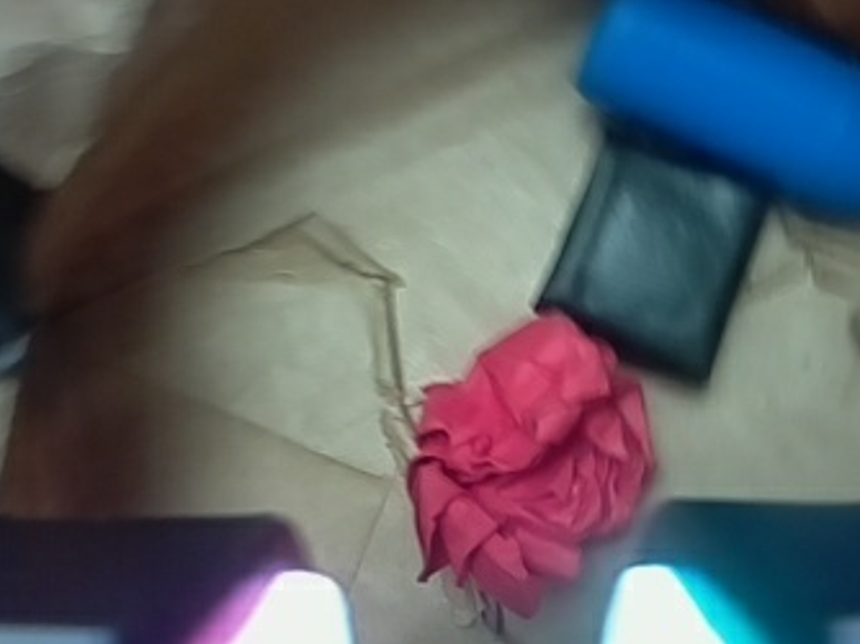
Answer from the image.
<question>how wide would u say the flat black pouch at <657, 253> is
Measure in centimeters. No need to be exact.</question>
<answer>4</answer>
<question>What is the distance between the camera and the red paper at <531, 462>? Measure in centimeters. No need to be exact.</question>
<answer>18</answer>
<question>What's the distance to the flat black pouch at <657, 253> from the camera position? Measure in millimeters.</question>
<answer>187</answer>
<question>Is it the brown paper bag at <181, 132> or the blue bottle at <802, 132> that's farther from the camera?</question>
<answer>brown paper bag</answer>
